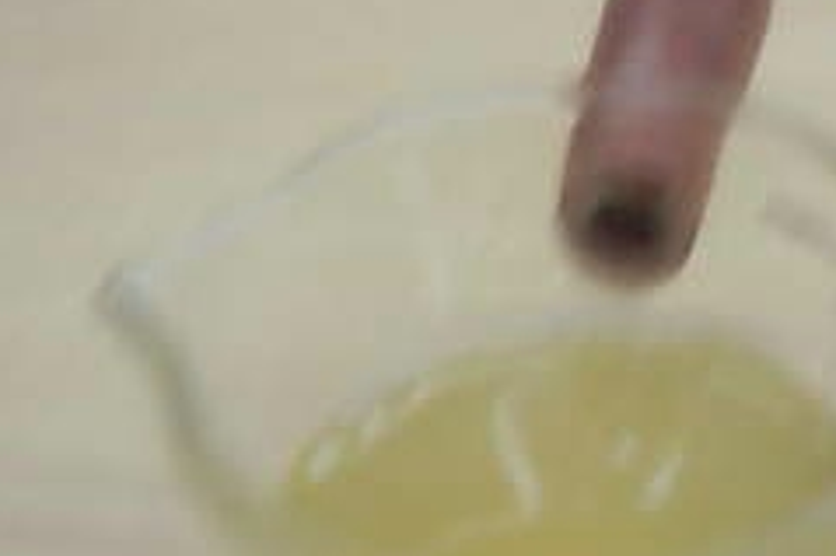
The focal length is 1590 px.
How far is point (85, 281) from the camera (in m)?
0.215
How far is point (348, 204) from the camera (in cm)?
22.4
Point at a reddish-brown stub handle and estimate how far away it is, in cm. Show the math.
Location: (687, 8)
Opposite edges: (589, 71), (732, 118)
Size in the image = √((732 - 589)² + (118 - 71)²) = 151 px
Actual size ≈ 1.6 cm
Distance from the camera = focal length × actual size / size in the image = 1590 × 1.6 / 151 = 16.8 cm
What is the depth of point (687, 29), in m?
0.167
